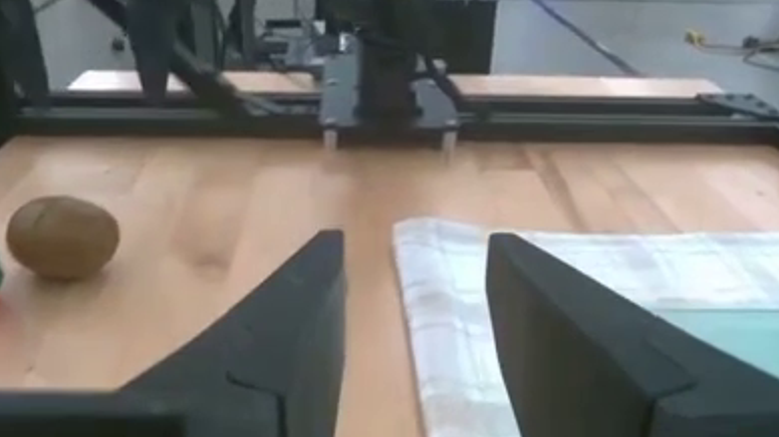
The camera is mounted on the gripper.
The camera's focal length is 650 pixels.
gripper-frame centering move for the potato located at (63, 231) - left 181 millimetres, then down 117 millimetres
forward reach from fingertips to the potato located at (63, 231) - 250 millimetres
